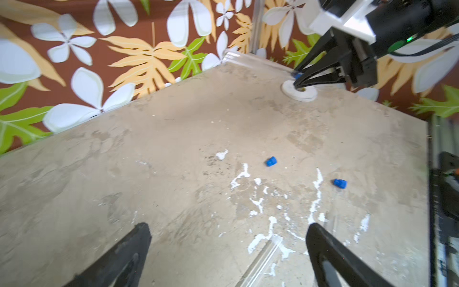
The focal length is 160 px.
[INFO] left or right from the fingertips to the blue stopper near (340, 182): right
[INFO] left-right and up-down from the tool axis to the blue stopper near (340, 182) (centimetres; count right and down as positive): [22.8, 13.1]
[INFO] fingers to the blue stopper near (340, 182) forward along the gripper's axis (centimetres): 19.5
